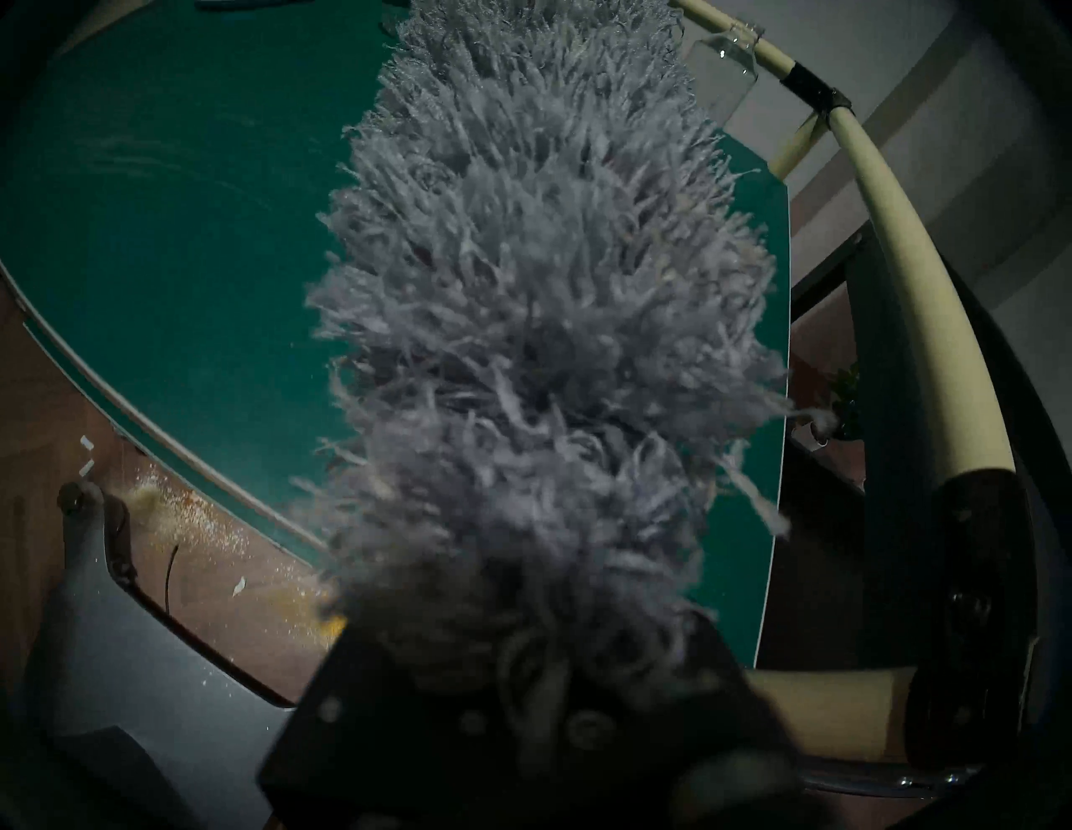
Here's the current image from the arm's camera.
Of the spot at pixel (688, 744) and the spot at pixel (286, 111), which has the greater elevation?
The spot at pixel (688, 744) is higher.

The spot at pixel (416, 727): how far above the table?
It's 8.5cm up.

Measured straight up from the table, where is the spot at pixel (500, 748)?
It's 8.9cm up.

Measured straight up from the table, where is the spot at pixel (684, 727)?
It's 9.7cm up.

